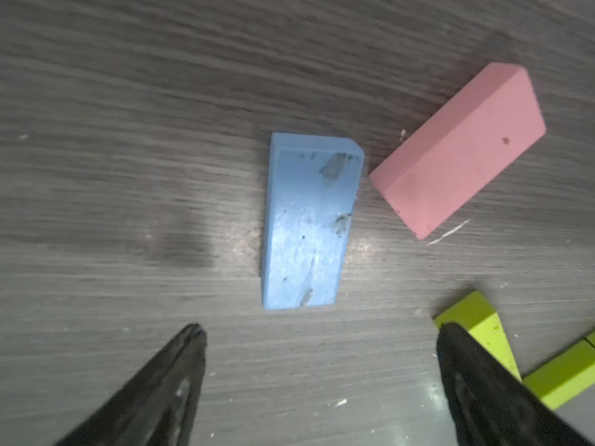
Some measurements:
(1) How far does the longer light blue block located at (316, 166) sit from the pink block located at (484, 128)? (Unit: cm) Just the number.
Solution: 5.5
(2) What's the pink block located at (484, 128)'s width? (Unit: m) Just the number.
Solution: 0.030
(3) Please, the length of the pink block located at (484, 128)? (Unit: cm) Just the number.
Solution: 5.8
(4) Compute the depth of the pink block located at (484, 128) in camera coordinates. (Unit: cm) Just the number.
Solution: 9.2
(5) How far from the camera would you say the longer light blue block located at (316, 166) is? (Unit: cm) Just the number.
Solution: 8.5
